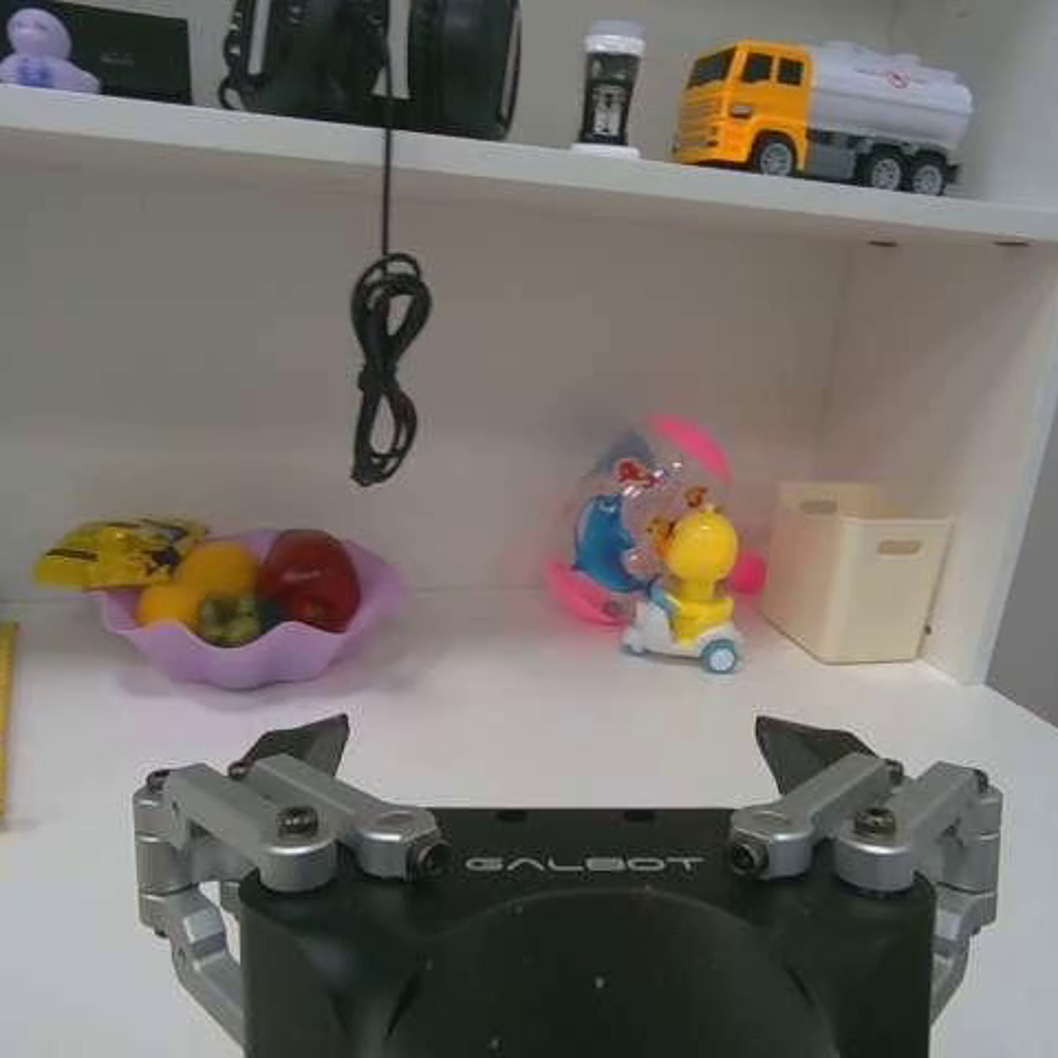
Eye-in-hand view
Is the beige box nearer to the camera than the purple fruit bowl, or the other way round? Answer: purple fruit bowl
Hey, how wide's the beige box in meters? Just the number. Answer: 0.133
Can you tell how far the pink toy is from the camera in meters? Just the number. Answer: 0.684
